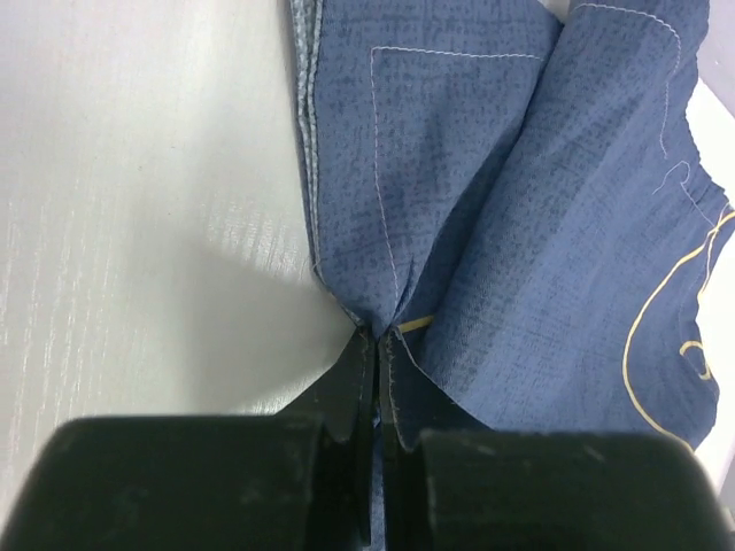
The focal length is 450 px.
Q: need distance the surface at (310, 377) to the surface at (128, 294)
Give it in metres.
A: 0.056 m
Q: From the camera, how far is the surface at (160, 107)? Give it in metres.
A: 0.092 m
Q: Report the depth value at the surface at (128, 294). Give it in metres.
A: 0.096 m
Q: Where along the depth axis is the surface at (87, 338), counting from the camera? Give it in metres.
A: 0.094 m
